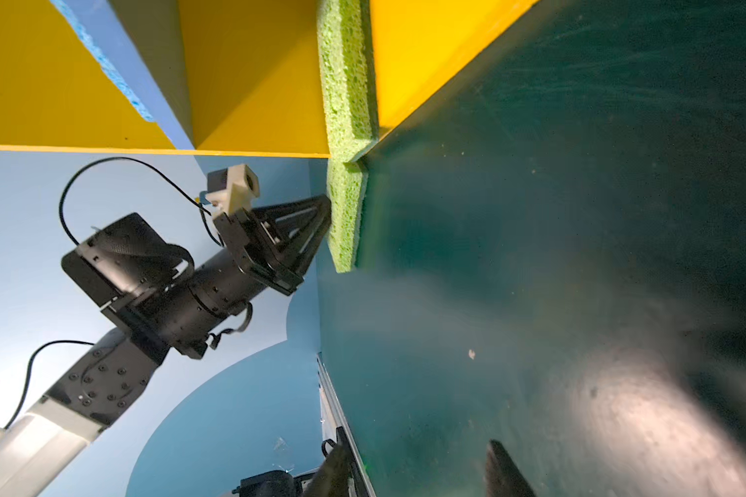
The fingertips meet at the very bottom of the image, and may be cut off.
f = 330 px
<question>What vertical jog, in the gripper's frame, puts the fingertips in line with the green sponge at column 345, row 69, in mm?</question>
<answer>101 up</answer>
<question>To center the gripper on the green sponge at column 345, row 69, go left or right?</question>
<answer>left</answer>
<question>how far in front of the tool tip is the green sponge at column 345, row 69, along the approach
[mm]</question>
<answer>192</answer>
